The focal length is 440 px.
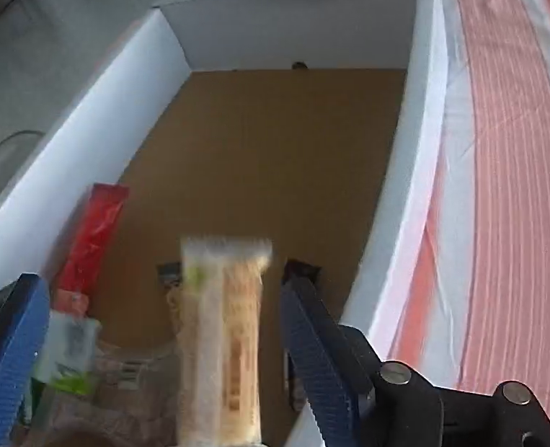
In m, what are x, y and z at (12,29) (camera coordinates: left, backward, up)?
(1.955, -2.720, 1.477)

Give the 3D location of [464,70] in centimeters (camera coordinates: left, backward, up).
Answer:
(-18.7, -37.7, 13.3)

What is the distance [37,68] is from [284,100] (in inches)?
89.92

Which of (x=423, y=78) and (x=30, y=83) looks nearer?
(x=423, y=78)

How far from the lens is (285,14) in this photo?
14.99 inches

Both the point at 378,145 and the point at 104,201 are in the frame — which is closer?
the point at 378,145

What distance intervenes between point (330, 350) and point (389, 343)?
18.3 centimetres

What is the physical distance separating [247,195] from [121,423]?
198 mm

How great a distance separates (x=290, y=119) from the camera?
394mm

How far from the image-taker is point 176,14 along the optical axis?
1.387 ft

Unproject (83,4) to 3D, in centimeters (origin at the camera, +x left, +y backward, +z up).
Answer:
(119.1, -242.2, 141.8)

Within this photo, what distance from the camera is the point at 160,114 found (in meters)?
0.471

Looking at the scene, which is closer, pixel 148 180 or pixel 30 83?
pixel 148 180

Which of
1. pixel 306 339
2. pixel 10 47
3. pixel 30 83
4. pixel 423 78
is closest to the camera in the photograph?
pixel 306 339

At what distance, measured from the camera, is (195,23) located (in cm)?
42.7

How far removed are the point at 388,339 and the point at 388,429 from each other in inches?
7.24

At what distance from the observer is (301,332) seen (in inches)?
4.06

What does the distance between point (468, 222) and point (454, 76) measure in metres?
0.154

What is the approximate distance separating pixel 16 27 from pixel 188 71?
10.484 feet

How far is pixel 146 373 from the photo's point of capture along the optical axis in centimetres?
27.8

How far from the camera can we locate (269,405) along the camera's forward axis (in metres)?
0.248

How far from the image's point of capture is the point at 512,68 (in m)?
0.358

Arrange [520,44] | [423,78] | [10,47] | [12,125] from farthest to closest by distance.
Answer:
[10,47] > [12,125] > [520,44] > [423,78]
